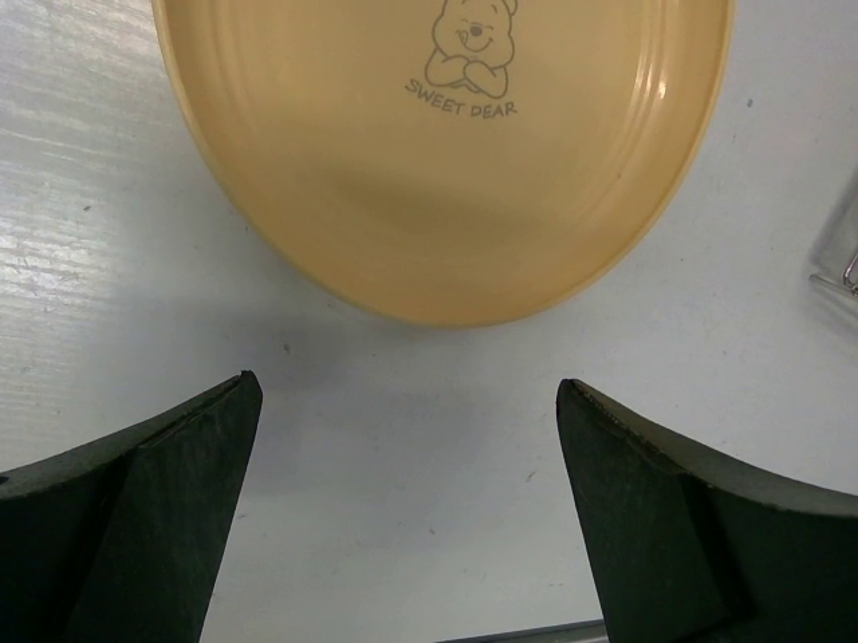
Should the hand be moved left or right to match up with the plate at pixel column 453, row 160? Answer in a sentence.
For alignment with the plate at pixel column 453, row 160, the direction of travel is right.

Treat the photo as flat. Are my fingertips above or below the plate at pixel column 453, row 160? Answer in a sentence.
The fingertips appear below the plate at pixel column 453, row 160 in the photo.

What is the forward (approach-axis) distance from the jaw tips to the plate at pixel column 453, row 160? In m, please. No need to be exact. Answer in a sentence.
The remaining forward travel before the fingers are even with the plate at pixel column 453, row 160 is 0.10 m.

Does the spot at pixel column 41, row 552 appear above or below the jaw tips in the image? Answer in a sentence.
In the image, the spot at pixel column 41, row 552 is below the jaw tips.

